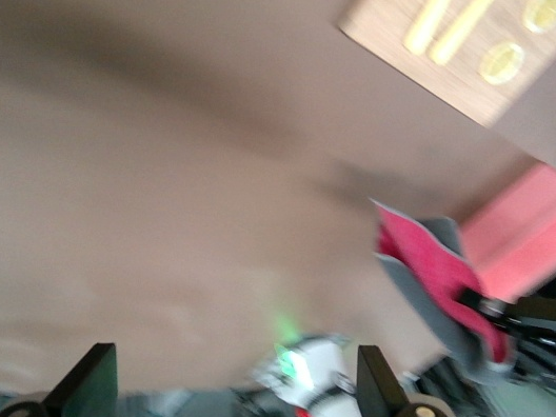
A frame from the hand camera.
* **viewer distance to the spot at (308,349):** 106 cm
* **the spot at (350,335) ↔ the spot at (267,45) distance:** 88 cm
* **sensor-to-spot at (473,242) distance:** 92 cm
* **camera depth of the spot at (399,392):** 12 cm
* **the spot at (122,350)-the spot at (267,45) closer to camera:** the spot at (267,45)
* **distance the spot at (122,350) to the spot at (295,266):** 38 cm
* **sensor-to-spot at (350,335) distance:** 113 cm
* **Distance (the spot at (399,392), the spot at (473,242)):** 90 cm
